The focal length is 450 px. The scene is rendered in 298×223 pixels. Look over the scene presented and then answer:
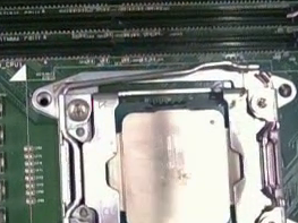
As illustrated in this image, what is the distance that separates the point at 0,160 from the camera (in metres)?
0.16

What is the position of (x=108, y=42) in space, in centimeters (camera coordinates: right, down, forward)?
(-1.6, -2.7, 17.3)

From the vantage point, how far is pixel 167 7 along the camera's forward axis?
0.18 m

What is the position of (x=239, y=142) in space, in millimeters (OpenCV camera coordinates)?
(33, 11, 176)

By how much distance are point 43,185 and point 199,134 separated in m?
0.06

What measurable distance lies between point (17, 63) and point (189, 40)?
0.07 m

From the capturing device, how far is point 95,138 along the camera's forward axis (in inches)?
6.50

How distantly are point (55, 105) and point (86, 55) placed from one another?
2.3 cm

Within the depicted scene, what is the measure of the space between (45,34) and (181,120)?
6.1cm

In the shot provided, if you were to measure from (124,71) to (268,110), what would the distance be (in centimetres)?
5.7

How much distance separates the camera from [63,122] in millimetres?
165

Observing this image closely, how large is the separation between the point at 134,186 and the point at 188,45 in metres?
0.06

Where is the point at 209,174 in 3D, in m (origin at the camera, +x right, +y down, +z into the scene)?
(0.022, 0.023, 0.172)

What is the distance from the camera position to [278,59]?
18.9 cm

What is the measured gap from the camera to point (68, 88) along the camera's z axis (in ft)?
0.55

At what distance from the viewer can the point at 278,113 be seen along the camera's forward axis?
0.19 metres

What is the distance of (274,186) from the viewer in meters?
0.18

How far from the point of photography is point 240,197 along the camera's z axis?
0.573 feet
